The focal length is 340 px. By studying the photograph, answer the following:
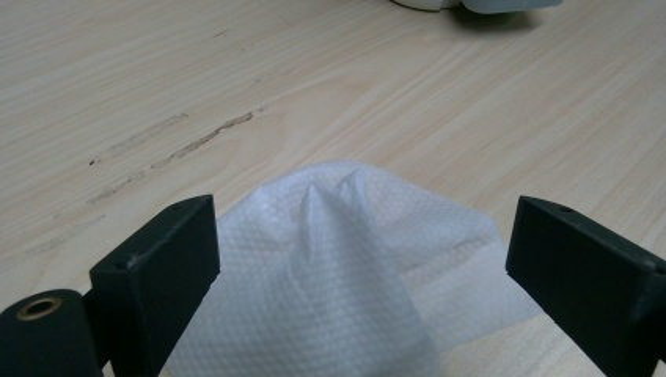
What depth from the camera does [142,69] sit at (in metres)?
0.217

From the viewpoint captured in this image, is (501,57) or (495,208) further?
(501,57)

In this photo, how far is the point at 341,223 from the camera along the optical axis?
12.9 cm

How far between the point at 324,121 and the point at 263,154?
4.0 centimetres

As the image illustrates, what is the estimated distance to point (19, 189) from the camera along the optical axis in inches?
6.68

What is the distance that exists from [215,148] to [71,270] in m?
0.085

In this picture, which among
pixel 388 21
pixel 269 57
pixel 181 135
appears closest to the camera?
pixel 181 135

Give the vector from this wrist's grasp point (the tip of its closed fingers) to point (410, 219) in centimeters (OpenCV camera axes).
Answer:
(2.5, 0.6, 4.1)

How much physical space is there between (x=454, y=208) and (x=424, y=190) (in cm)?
1.6

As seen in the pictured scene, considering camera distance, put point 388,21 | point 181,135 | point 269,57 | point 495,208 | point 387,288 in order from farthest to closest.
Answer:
point 388,21, point 269,57, point 181,135, point 495,208, point 387,288

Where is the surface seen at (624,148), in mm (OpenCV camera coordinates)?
(158, -22, 184)

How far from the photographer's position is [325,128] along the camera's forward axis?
0.192m

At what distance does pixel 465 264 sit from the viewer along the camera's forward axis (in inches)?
5.89

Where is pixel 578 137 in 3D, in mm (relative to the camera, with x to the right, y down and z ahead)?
(136, -29, 188)

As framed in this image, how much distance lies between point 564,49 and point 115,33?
310mm

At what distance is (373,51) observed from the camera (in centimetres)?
22.7

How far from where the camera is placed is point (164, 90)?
0.207m

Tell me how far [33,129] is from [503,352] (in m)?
0.261

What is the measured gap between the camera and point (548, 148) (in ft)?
0.603

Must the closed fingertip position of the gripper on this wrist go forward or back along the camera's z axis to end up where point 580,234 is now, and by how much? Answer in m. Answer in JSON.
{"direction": "back", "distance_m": 0.051}

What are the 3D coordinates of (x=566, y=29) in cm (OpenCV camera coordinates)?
(16.6, -11.4, 24.1)

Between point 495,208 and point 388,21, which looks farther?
point 388,21

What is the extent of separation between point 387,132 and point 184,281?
0.138 meters

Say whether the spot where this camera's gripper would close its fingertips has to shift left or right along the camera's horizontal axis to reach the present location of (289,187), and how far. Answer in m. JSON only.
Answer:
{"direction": "left", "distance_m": 0.029}

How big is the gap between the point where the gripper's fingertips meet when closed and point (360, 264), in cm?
2.4

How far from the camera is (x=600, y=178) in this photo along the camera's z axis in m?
0.173
